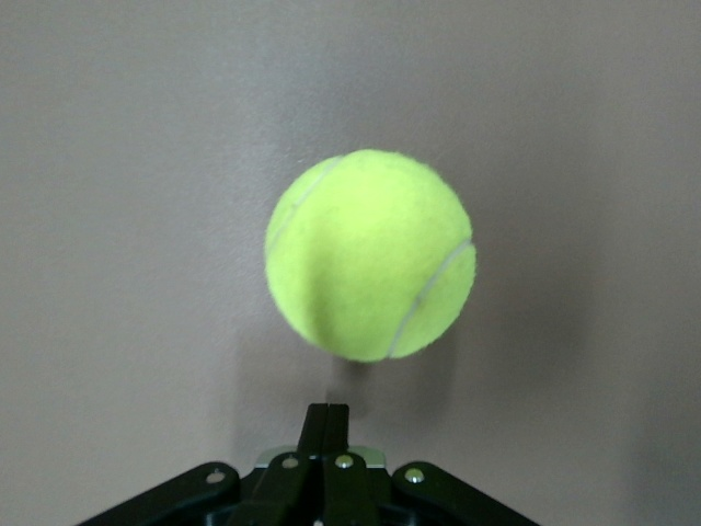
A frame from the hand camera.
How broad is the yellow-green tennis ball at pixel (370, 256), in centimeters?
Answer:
Roughly 6.1 cm
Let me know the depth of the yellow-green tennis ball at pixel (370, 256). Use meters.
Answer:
Roughly 0.113 m
